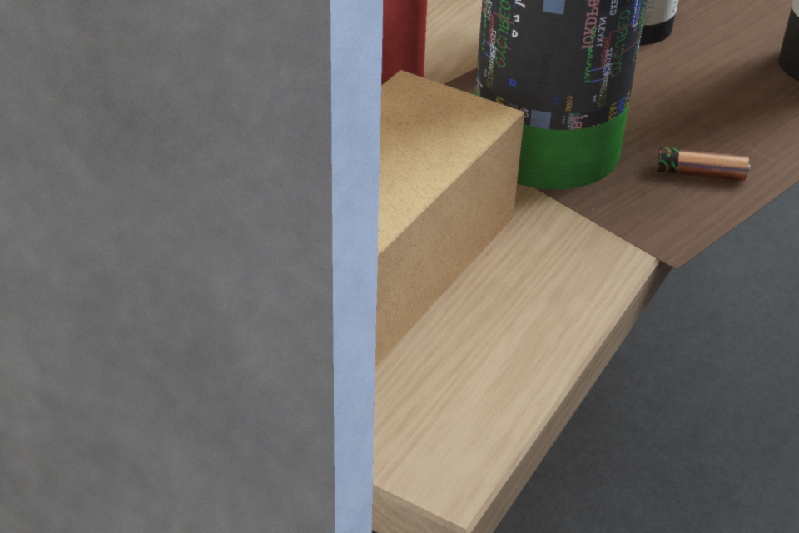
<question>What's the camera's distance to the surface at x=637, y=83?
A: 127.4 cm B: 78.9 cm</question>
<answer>B</answer>
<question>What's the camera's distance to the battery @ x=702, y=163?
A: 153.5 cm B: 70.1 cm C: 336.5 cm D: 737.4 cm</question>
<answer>B</answer>
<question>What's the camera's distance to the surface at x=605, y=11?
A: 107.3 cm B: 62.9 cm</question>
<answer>B</answer>
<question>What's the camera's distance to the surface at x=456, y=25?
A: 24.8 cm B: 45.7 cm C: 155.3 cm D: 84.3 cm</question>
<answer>D</answer>
